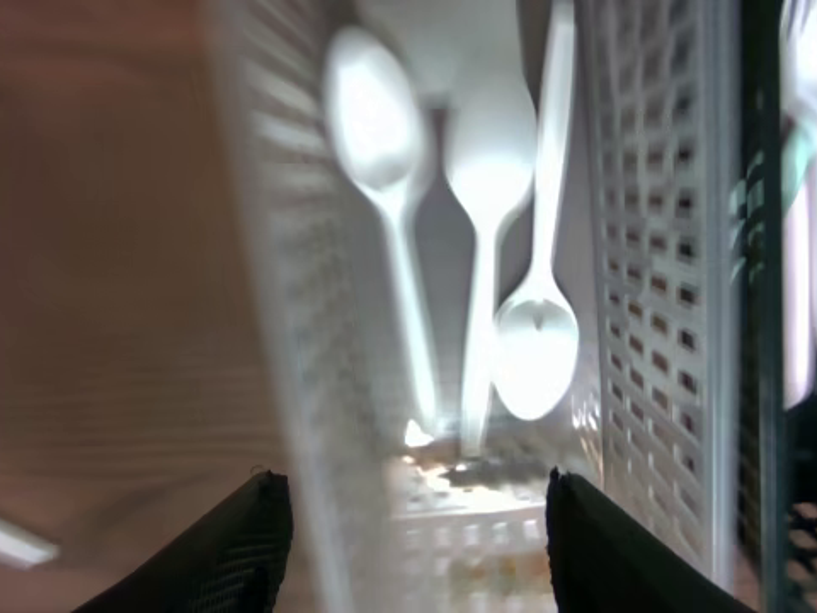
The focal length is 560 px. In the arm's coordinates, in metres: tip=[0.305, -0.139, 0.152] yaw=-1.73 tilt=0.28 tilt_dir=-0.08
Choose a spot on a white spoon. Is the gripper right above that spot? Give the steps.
White spoon: at (382, 142)
Going straight down, the gripper lands at: (417, 319)
Error right in the image ≈ -0.016 m
Error up in the image ≈ 0.077 m
Image right, in the arm's axes = (cos(yaw), sin(yaw)) = (cos(-1.73), sin(-1.73)) = (-0.159, -0.987)
Image up, in the arm's axes = (-sin(yaw), cos(yaw)) = (0.987, -0.159)
Move = error right * image right + error up * image up = -0.016 * (-0.159, -0.987) + 0.077 * (0.987, -0.159) = (0.079, 0.004) m
Target = tip + move = (0.305, -0.139) + (0.079, 0.004) = (0.384, -0.135) m
Distance to move = sqrt(0.079^2 + 0.004^2) = 0.079 m
Lined up (within 0.02 m)? 0.079 >= 0.02, so no
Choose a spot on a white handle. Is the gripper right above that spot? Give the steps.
White handle: at (484, 278)
Going straight down, the gripper lands at: (417, 319)
Error right in the image ≈ 0.029 m
Error up in the image ≈ 0.019 m
Image right, in the arm's axes = (cos(yaw), sin(yaw)) = (cos(-1.73), sin(-1.73)) = (-0.159, -0.987)
Image up, in the arm's axes = (-sin(yaw), cos(yaw)) = (0.987, -0.159)
Move = error right * image right + error up * image up = 0.029 * (-0.159, -0.987) + 0.019 * (0.987, -0.159) = (0.014, -0.032) m
Target = tip + move = (0.305, -0.139) + (0.014, -0.032) = (0.319, -0.171) m
Distance to move = sqrt(0.014^2 + (-0.032)^2) = 0.035 m
Lined up (within 0.02 m)? 0.035 >= 0.02, so no
